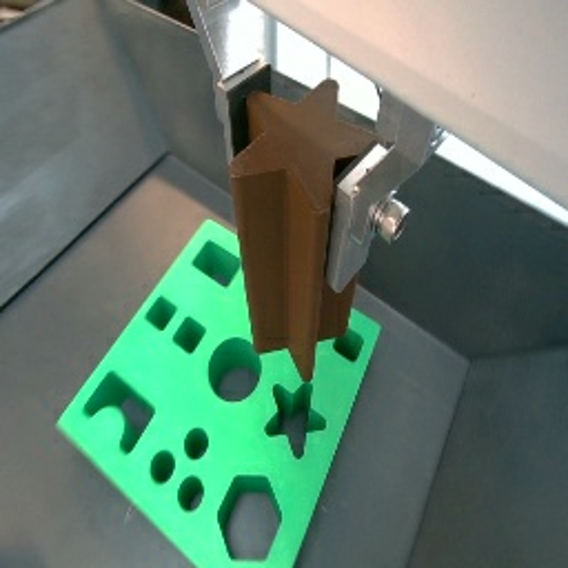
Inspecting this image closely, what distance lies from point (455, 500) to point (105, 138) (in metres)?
0.561

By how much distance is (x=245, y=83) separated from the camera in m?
0.138

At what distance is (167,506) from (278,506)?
94 millimetres

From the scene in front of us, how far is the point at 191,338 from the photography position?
0.391m

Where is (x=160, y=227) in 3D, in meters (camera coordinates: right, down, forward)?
(-0.168, -0.061, 0.498)

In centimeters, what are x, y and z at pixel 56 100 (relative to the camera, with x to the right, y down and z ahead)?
(-31.0, -19.3, 48.1)

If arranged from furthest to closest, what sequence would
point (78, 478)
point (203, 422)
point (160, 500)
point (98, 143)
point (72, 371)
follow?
point (98, 143)
point (72, 371)
point (78, 478)
point (203, 422)
point (160, 500)

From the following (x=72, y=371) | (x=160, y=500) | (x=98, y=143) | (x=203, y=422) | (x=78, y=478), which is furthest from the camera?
(x=98, y=143)

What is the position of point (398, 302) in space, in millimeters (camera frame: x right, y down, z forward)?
(151, 18, 431)

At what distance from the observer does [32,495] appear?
338 millimetres

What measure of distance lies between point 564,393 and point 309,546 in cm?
25.3

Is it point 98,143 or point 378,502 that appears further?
point 98,143

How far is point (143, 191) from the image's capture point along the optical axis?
0.531 meters

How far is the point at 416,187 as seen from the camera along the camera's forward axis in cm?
35.3

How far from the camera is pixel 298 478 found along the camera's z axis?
29.9 cm

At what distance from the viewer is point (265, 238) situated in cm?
13.6

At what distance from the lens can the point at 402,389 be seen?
390 mm

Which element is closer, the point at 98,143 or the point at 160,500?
the point at 160,500

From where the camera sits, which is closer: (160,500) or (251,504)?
(160,500)

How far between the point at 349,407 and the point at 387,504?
0.276ft

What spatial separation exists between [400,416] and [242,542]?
0.190m

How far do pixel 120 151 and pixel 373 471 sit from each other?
480 mm

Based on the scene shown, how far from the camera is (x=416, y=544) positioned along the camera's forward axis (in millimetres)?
317
